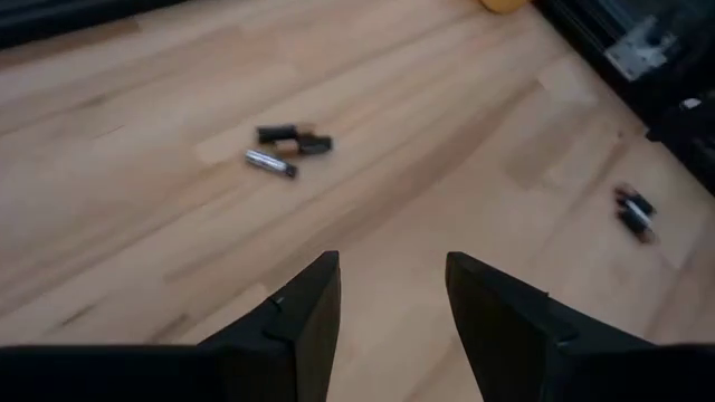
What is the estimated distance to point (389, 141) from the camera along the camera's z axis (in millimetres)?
346

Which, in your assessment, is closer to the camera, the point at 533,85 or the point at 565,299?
the point at 565,299

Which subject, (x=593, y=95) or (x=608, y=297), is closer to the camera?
(x=608, y=297)

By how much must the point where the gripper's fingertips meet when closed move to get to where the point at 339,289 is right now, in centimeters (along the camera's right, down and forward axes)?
(-1.6, 0.4, -1.3)

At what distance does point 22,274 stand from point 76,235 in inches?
1.35

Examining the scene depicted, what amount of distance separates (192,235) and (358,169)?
0.145m

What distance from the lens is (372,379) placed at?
0.858 ft

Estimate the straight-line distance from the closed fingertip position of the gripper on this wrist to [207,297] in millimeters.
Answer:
185

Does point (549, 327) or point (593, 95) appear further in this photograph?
point (593, 95)

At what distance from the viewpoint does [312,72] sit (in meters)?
0.349

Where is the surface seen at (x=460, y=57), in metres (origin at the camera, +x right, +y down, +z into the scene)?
(0.119, -0.173, 0.426)

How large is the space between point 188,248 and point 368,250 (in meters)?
0.135

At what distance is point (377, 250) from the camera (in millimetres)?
301

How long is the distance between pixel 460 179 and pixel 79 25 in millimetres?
353

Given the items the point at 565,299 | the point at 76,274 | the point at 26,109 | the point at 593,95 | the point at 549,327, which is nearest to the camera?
the point at 549,327

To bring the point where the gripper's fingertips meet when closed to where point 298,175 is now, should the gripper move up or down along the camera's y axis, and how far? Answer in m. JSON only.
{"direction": "up", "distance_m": 0.043}

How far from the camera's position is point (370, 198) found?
317mm

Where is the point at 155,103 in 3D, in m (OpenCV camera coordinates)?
(-0.163, -0.081, 0.287)

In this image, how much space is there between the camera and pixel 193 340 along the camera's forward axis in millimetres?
236

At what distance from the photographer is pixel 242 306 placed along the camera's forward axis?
25.3 centimetres

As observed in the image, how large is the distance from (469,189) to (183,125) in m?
0.262

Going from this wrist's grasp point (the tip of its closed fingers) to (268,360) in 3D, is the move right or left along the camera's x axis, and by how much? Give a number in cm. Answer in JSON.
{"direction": "left", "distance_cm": 2.2}

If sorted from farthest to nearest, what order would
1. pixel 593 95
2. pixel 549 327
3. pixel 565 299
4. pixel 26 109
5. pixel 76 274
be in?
pixel 593 95
pixel 565 299
pixel 26 109
pixel 76 274
pixel 549 327

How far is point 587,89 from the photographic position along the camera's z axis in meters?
0.483

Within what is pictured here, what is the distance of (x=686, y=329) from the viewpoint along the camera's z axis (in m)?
0.377

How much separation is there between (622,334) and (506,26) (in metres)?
0.516

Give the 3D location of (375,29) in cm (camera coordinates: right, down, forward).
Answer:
(1.8, -19.3, 39.8)
